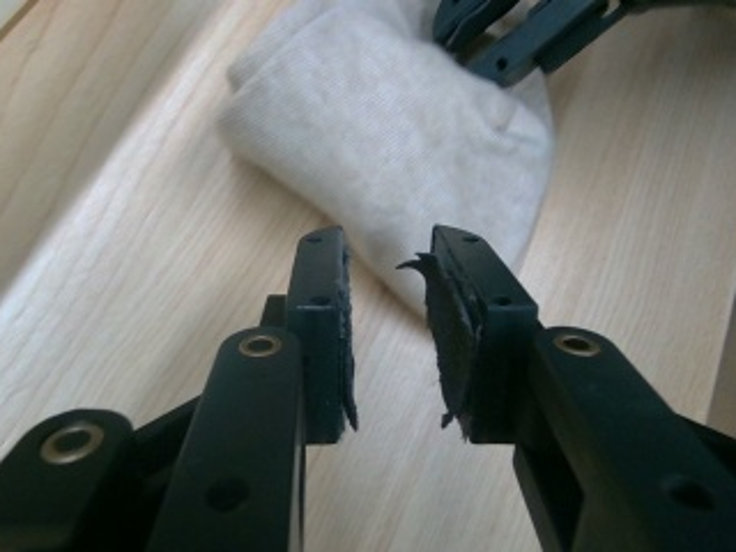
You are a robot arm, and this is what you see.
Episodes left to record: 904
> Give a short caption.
Two black grippers and beige fabric
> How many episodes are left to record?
904 episodes
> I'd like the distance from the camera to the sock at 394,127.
Approximately 0.130 meters
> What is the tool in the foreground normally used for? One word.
Gripping
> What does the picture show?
Black gripper jaws point toward a folded piece of pale beige fabric on a light wood-grain surface, with another dark gripper touching the fabric at the top.
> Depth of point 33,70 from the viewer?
Approximately 0.136 meters
